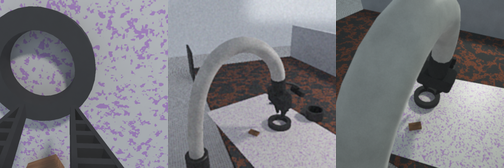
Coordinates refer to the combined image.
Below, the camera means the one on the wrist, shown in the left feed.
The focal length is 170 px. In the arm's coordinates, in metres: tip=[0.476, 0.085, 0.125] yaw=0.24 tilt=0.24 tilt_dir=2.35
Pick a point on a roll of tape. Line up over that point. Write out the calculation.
Roll of tape: at (4, 75)
Spot straight below the gripper: (62, 79)
Gap right in the image ≈ -0.059 m
Gap up in the image ≈ 0.006 m
Image right, in the arm's axes = (cos(yaw), sin(yaw)) = (cos(0.24), sin(0.24)) = (0.971, 0.238)
Image up, in the arm's axes = (-sin(yaw), cos(yaw)) = (-0.238, 0.971)
Move = gap right * image right + gap up * image up = -0.059 * (0.971, 0.238) + 0.006 * (-0.238, 0.971) = (-0.059, -0.008) m
Target = tip + move = (0.476, 0.085) + (-0.059, -0.008) = (0.417, 0.077) m
Length of the move = sqrt((-0.059)^2 + (-0.008)^2) = 0.060 m
Already lined up (within 0.02 m)? 0.060 >= 0.02, so no
